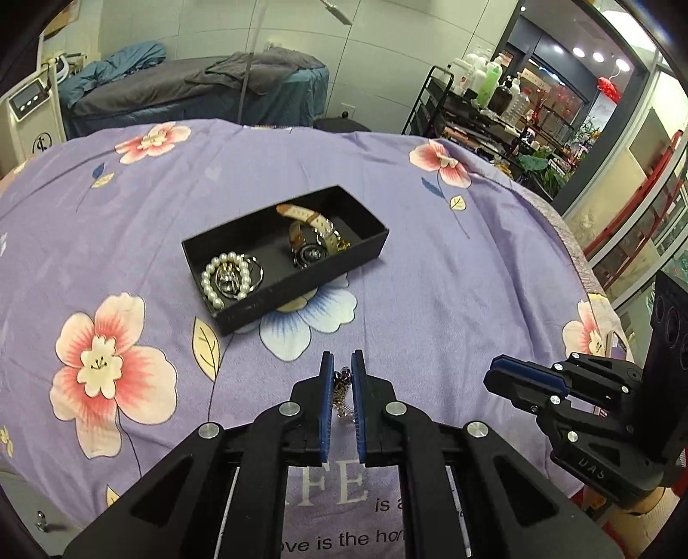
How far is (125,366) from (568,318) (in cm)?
50.4

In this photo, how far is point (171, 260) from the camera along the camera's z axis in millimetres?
243

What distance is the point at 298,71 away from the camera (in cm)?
71.2

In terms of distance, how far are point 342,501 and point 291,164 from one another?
0.439 metres

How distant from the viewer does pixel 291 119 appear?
2.869 ft

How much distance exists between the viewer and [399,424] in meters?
0.073

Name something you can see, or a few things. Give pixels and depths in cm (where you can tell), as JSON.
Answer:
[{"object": "black box", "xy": [344, 262], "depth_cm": 26.3}, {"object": "beige strap watch", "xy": [313, 234]}, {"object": "pearl bracelet", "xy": [227, 280]}]

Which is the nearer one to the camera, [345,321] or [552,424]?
[552,424]

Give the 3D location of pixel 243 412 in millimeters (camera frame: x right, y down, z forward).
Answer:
(-79, 97, 181)

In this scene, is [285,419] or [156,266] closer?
[285,419]

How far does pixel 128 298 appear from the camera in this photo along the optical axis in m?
0.203

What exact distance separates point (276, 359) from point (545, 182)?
261.0 centimetres

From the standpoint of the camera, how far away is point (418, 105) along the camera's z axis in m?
1.039

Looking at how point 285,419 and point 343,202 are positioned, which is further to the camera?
point 343,202

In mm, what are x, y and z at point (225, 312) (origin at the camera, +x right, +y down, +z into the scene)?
(-93, 18, 192)

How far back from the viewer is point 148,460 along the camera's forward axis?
130 mm

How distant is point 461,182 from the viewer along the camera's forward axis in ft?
1.428

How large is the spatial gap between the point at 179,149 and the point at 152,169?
0.073 m
